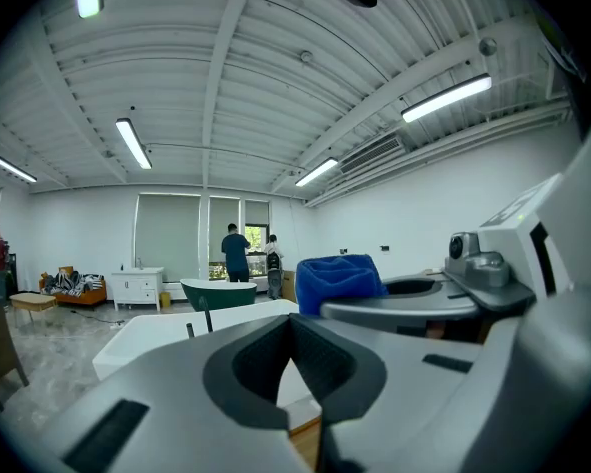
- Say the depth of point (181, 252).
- About 3.04 m.
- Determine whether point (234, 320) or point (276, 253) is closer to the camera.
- Point (234, 320).
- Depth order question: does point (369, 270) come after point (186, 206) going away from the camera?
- No.
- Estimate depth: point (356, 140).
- About 2.43 m.
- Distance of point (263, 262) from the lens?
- About 4.29 m.
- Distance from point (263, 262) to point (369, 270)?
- About 4.36 m.
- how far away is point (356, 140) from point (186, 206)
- About 3.99 m.
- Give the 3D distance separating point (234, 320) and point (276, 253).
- About 2.33 m.
